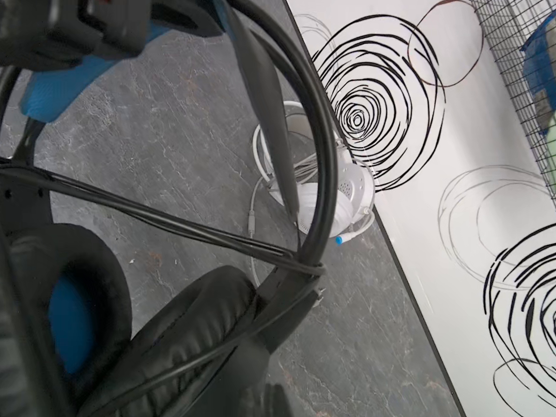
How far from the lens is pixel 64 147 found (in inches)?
14.40

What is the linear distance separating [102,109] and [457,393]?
806mm

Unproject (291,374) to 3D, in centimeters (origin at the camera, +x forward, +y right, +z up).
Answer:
(45.5, 1.7, -22.0)

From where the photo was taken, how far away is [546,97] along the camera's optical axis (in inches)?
14.43

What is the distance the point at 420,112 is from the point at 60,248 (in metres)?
0.605

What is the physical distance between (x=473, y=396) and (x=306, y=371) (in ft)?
1.351

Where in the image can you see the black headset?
[106, 330]

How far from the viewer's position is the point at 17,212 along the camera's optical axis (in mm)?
159

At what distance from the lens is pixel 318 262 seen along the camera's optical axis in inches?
6.26

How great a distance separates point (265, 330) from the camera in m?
0.159

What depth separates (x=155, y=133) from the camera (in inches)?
17.22

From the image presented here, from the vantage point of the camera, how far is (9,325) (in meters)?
0.128

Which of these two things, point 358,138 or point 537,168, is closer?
point 537,168

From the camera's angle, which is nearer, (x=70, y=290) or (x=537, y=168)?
(x=70, y=290)

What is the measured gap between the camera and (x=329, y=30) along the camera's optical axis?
687 millimetres

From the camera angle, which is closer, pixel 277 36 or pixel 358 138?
pixel 277 36

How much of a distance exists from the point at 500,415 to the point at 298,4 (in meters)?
0.871

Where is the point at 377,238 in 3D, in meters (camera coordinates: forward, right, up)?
(0.646, 0.191, -0.056)
